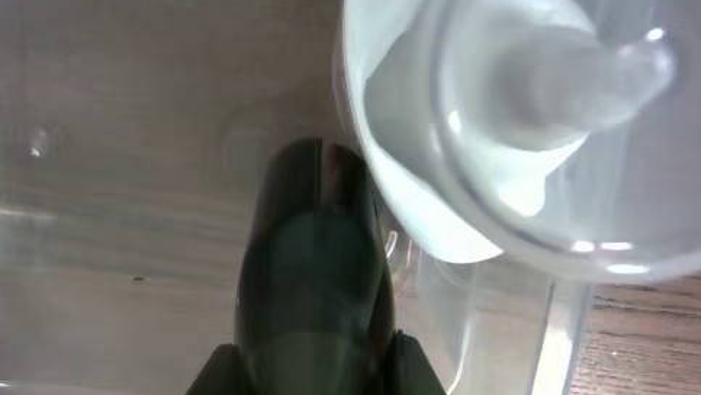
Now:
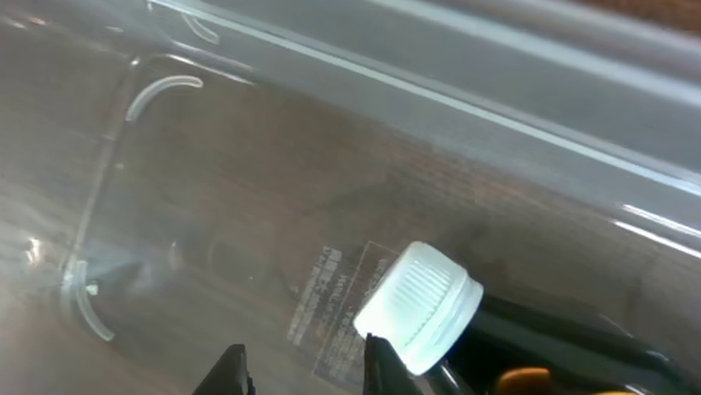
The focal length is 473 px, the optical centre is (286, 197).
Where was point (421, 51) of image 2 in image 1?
out of view
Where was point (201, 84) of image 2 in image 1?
out of view
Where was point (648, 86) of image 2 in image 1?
out of view
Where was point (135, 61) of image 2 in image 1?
out of view
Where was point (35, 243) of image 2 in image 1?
out of view
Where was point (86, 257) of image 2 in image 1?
out of view
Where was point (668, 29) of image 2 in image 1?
out of view
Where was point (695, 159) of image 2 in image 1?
out of view
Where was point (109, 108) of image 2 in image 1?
out of view
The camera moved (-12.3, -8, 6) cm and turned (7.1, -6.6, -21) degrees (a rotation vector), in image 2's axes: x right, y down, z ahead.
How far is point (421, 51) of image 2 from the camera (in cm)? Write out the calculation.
Same point in image 1: out of view, so can't triangulate
Depth by eye: about 14.1 cm
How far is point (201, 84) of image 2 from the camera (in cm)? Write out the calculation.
Same point in image 1: out of view, so can't triangulate
Depth by eye: about 16.2 cm
